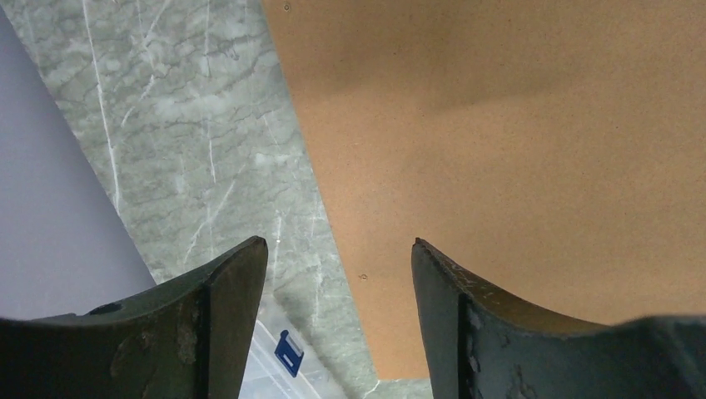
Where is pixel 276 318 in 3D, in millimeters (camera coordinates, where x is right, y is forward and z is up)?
(-61, 292, -95)

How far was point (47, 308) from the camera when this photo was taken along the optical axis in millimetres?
249

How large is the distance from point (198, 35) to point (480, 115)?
0.552ft

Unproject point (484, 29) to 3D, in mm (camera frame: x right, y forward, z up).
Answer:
(68, 183, 89)

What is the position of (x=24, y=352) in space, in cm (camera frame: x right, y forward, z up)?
(-4.0, 4.3, -1.8)

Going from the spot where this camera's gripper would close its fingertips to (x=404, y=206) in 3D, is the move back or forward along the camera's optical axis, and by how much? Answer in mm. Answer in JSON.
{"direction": "forward", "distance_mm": 83}

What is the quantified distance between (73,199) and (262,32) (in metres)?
0.194

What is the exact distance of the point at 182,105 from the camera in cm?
22.8

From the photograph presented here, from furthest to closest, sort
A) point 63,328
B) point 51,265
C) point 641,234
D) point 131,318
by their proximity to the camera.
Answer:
point 51,265
point 641,234
point 131,318
point 63,328

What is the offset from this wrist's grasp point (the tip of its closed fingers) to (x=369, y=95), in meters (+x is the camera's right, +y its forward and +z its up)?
(0.016, 0.057, 0.079)

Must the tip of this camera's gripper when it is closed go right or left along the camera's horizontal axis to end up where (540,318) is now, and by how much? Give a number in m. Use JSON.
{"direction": "right", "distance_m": 0.043}

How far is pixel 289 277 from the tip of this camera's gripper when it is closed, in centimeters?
14.4

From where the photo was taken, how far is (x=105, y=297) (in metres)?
0.291

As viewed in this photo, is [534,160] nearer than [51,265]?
Yes

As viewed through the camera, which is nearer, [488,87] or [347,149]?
[488,87]

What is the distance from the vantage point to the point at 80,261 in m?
0.272

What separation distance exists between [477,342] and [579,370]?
28 millimetres

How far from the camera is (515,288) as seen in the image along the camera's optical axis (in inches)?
9.88

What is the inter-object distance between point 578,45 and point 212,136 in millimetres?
216

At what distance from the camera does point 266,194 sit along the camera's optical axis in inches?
9.77

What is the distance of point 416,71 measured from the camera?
19.7cm

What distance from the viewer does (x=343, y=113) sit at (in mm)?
213

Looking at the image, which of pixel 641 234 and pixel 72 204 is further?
pixel 72 204

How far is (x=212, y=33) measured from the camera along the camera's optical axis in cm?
20.5

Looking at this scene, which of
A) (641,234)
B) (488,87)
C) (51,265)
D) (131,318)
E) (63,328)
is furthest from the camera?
(51,265)

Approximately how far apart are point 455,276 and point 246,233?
19.7cm

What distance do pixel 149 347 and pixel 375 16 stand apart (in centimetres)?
18.2
